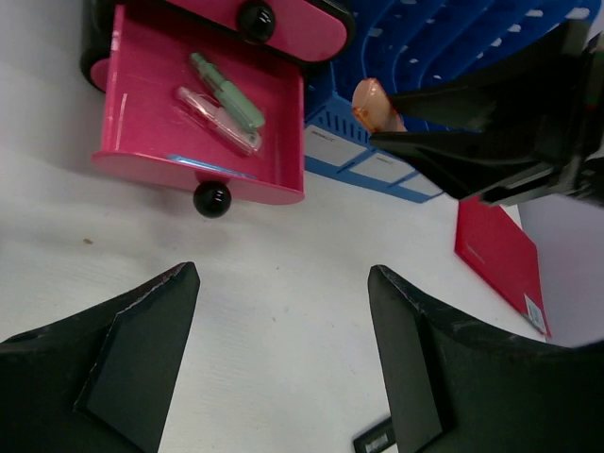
Operator: how wide the black knob seen at (212, 197) is (cm)? Round it. Tell me briefly.
Robot: 3 cm, roughly.
Operator: Camera-wise, the orange-capped highlighter seen at (374, 110) or the black knob seen at (212, 197), which is closer? Tell me briefly.
Robot: The orange-capped highlighter.
Operator: Is the red folder seen at (494, 245) nearer the camera than the blue file organizer seen at (413, 44), or is it the reverse? Tell me briefly.
Robot: The blue file organizer, it seems.
